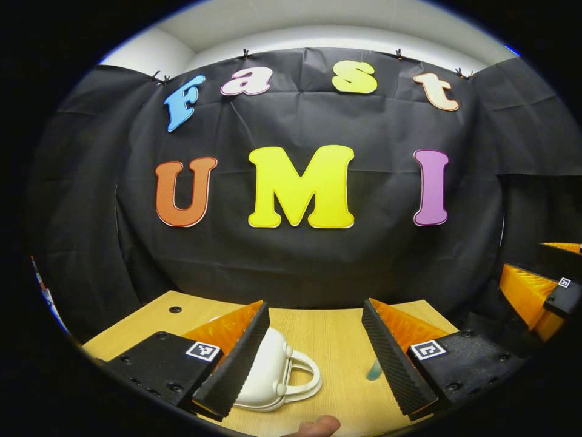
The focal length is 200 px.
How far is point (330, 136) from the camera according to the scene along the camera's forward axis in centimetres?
56.0

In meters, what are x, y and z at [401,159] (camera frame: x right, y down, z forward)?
(0.356, -0.223, 0.530)

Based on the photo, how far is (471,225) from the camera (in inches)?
19.10

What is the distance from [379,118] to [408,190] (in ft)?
1.018

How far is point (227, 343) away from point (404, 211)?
617 mm

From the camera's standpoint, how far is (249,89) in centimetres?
58.3

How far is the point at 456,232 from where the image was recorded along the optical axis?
1.667 feet

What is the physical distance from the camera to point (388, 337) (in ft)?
0.241

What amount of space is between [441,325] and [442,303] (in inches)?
9.04

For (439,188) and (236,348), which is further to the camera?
(439,188)

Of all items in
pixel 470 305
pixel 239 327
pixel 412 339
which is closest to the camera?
pixel 412 339

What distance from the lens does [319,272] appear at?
0.595 meters

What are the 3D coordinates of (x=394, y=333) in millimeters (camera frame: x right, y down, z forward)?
(53, 72, 76)

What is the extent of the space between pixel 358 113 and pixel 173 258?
3.023 feet

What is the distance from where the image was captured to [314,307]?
0.608m

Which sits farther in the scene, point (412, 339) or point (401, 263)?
point (401, 263)

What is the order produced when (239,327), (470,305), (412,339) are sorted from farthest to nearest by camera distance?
(470,305) > (239,327) > (412,339)

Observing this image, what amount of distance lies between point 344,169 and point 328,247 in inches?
11.06

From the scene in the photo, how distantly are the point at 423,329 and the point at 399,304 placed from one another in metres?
0.626

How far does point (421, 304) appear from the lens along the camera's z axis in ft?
1.642

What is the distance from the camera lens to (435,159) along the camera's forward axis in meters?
0.505

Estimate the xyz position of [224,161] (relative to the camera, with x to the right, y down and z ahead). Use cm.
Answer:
(-24.0, -22.2, 62.2)
